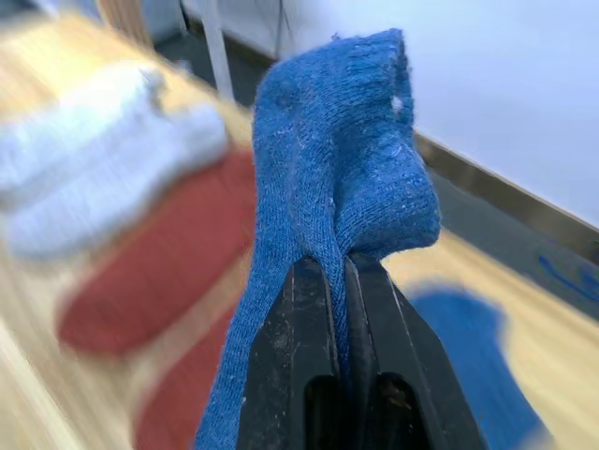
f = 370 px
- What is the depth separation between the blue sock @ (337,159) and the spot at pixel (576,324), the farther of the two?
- 11.6 centimeters.
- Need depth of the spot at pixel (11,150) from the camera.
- 30.9 centimeters.
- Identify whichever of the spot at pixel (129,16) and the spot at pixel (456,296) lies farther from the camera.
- The spot at pixel (129,16).
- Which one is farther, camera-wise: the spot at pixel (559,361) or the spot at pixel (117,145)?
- The spot at pixel (117,145).
